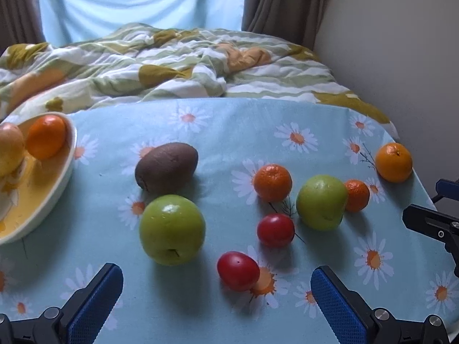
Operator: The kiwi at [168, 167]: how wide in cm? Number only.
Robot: 6.2
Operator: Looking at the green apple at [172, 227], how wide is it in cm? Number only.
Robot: 4.8
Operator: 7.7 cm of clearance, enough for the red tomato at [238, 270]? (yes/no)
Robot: yes
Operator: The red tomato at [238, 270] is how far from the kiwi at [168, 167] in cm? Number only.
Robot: 10.8
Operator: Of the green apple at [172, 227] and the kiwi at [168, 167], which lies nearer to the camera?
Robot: green apple
